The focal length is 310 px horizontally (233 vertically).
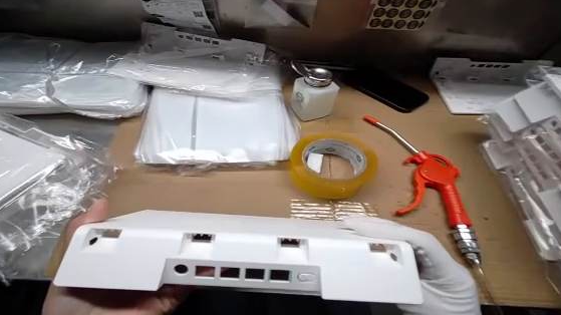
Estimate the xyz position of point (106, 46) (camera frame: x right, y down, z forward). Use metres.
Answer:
(-0.309, -0.262, 0.532)

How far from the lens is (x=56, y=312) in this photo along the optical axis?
192mm

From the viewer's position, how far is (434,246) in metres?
0.234

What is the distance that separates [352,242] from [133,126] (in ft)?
1.304

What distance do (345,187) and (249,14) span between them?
0.395 meters

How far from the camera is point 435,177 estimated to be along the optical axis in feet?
1.452

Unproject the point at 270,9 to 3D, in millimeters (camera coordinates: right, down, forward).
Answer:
(-16, -313, 488)

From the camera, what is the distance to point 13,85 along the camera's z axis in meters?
0.449

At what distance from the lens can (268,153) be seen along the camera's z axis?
0.435 meters

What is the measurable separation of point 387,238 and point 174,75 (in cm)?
43.9

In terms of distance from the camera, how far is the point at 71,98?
0.447 m

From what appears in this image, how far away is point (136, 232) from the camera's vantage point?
0.211 meters

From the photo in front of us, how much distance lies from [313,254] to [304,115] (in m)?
0.338

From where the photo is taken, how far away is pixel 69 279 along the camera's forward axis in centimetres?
18.9

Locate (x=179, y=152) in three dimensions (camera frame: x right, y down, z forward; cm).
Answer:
(-13.9, -0.9, 42.3)

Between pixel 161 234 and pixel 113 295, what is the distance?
0.194ft

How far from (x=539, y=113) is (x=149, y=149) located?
1.619ft

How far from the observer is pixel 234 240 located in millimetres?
214
